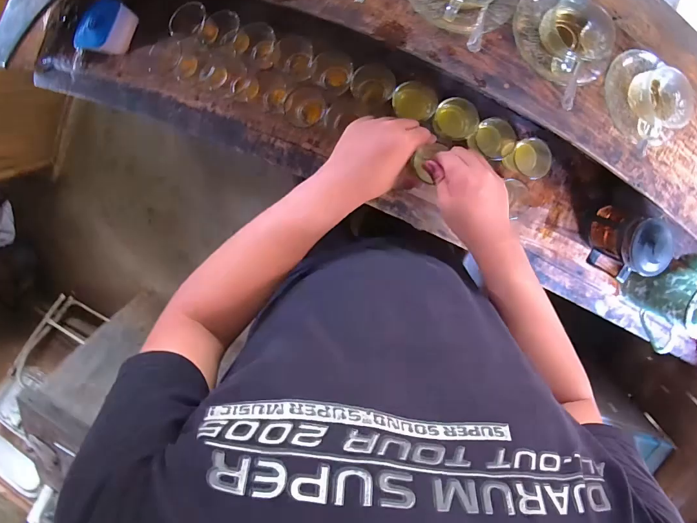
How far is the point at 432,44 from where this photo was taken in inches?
16.78

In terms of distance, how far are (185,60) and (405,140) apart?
0.413 m

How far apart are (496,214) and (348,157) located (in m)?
0.191

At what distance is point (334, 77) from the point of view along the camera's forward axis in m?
0.588

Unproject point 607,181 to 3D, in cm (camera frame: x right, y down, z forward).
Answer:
(45.9, -15.6, 60.3)

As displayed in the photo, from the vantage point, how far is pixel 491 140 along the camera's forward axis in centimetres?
59.3

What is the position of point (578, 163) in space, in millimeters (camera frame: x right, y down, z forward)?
(384, -178, 590)

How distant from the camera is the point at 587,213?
0.617 metres

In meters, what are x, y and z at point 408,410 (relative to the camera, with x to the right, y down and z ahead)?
(0.038, 0.099, 0.251)

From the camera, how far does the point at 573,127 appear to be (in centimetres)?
43.6

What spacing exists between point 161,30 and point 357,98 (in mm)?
388

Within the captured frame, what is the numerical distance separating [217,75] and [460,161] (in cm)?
42.4

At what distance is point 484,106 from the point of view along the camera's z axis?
1.869ft

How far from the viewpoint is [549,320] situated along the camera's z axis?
44.3cm

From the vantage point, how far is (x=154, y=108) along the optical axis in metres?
0.602

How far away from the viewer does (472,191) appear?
44.5 cm
